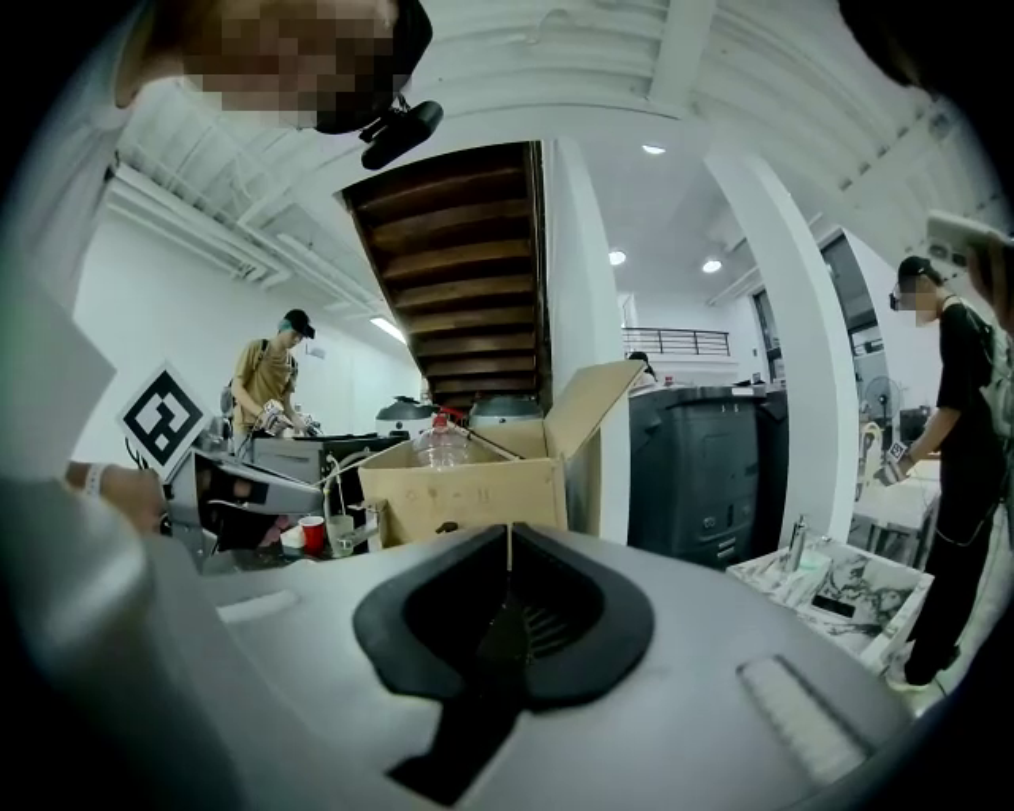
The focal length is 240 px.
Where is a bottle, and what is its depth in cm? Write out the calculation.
Pixel: (438, 449)
Opposite edges: (414, 445), (467, 437)
Size in the image = sqrt((467 - 414)^2 + (445 - 437)^2) = 54 px
True size ≈ 20.5 cm
Distance = focal length * true size / size in the image = 240 * 20.5 / 54 = 91.1 cm
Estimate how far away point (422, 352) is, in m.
2.279
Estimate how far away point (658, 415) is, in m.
0.778
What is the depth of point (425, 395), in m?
1.819
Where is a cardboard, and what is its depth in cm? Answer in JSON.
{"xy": [491, 491], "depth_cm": 49.8}
